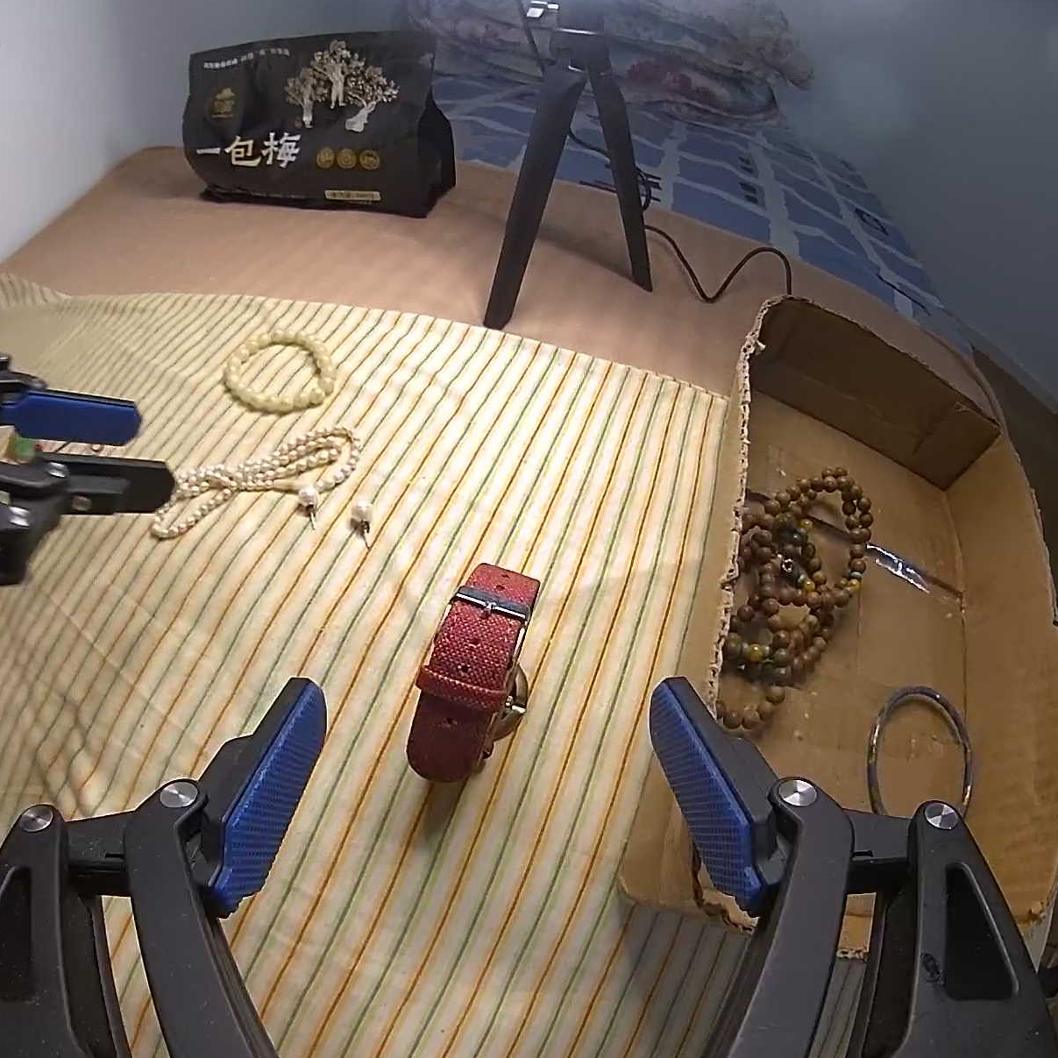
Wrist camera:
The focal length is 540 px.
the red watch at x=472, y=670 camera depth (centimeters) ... 12
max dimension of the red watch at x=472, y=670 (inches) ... 2
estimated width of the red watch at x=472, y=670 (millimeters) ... 23
